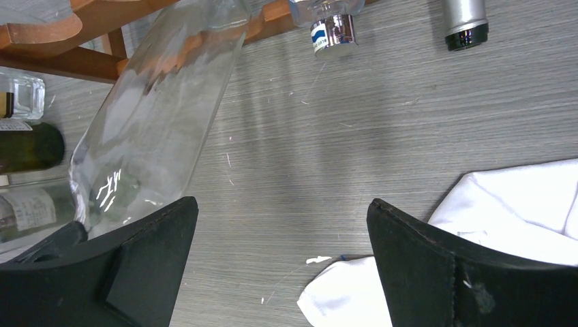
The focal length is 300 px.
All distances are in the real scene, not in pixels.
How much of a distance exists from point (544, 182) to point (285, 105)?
0.775 ft

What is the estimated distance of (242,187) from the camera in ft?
1.115

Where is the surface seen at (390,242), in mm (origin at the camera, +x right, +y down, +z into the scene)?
(41, 29, 115)

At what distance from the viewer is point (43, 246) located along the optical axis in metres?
0.129

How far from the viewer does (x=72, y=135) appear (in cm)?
43.0

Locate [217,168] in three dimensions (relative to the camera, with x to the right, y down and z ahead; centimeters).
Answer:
(-8.1, 0.2, 34.9)

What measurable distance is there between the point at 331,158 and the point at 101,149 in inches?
8.03

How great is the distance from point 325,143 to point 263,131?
0.229 ft

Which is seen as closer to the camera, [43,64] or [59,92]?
[43,64]

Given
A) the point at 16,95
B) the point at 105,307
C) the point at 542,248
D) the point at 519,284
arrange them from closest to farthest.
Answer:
the point at 519,284
the point at 105,307
the point at 542,248
the point at 16,95

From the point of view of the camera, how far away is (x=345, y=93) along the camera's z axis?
0.944ft

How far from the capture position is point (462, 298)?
7.0 cm

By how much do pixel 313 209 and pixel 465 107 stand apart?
0.556 ft

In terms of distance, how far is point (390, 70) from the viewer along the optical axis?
0.890ft

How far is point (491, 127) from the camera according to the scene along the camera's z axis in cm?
24.9

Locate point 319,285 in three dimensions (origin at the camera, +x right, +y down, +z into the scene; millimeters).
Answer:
(36, 125, 312)

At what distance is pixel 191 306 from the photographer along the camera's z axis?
388 mm

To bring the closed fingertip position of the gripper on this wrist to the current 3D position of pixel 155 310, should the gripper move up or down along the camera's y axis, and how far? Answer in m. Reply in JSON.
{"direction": "down", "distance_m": 0.033}

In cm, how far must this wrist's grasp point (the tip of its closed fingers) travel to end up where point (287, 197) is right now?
17.3

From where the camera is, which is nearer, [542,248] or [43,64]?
[542,248]

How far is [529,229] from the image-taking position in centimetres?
23.8

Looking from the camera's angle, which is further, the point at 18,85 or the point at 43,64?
the point at 18,85

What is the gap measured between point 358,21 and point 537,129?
0.582 ft

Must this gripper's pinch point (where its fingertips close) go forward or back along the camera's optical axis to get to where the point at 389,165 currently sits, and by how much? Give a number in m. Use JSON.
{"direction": "forward", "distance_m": 0.132}

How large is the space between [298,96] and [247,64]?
2.71 inches

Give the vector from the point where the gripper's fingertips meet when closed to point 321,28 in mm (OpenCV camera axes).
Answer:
(29, -119, 66)

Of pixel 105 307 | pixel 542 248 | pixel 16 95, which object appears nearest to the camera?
pixel 105 307
